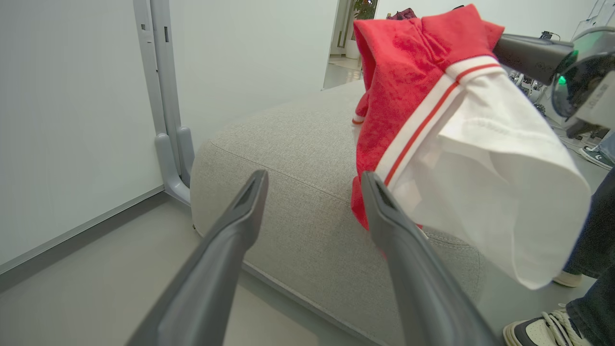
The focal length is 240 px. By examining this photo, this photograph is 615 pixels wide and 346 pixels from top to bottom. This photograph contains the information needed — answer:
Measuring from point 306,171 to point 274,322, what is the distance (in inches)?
13.58

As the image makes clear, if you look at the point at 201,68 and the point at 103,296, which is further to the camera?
the point at 201,68

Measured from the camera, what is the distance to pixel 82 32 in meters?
0.418

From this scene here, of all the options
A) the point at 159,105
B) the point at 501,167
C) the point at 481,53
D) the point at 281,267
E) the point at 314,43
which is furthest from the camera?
the point at 314,43

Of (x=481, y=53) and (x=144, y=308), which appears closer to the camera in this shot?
(x=481, y=53)

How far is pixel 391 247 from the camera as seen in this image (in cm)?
7.7

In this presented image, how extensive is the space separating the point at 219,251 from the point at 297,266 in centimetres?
35.7

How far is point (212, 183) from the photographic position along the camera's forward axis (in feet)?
1.419

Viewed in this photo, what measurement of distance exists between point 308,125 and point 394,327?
0.382 meters

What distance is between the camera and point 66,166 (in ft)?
1.515

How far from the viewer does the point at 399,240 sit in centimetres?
7.4

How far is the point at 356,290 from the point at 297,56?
40.16 inches

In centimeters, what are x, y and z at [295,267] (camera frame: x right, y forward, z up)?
(-2.3, 39.6, -17.6)

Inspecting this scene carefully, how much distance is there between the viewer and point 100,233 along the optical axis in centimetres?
59.9

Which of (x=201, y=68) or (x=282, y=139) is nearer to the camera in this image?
(x=282, y=139)

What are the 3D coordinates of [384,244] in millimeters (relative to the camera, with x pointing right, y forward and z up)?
(27, 82, -28)

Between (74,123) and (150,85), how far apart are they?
18.1 cm

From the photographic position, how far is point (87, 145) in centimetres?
48.5

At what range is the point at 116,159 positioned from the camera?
1.806 ft

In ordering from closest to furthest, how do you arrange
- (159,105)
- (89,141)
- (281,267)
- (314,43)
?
(281,267) < (89,141) < (159,105) < (314,43)

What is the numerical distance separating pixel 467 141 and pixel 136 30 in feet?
2.165

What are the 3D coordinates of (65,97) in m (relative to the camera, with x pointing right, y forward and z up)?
(-0.469, 0.426, 0.128)

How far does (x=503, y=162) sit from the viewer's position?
0.402 ft
